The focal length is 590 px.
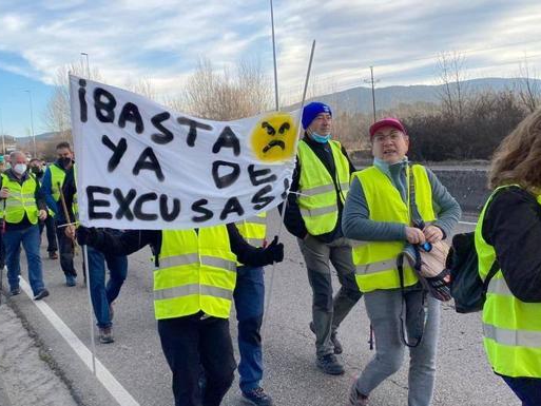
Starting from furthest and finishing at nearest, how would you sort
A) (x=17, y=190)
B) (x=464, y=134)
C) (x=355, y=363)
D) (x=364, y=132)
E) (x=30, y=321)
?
(x=364, y=132), (x=464, y=134), (x=17, y=190), (x=30, y=321), (x=355, y=363)

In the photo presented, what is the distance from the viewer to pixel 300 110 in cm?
376

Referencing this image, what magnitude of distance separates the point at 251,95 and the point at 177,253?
40539mm

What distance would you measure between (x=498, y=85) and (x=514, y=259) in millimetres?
34471

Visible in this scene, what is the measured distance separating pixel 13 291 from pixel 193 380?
18.5ft

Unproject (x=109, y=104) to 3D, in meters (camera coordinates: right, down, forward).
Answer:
(-0.94, -0.57, 3.43)

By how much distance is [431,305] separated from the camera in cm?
345

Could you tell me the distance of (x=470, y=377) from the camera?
4292mm

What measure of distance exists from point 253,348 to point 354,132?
145ft

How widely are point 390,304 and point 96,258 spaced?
138 inches

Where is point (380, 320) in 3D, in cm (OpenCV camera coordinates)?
(64, 68, 345)

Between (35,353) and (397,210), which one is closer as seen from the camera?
(397,210)

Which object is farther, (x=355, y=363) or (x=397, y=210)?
(x=355, y=363)

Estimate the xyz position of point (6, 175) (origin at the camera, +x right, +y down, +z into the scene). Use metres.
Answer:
(-3.68, -0.38, 8.23)

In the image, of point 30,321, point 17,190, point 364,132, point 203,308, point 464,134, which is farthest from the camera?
point 364,132

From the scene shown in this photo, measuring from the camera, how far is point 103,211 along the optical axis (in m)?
3.35

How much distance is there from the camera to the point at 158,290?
3190mm

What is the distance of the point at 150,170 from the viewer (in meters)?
3.49

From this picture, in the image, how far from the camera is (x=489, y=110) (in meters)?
27.0

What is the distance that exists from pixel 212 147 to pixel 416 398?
191 centimetres

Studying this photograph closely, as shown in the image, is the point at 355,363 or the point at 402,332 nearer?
the point at 402,332

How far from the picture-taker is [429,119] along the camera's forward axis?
93.5 feet

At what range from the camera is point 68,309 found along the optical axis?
22.8 ft
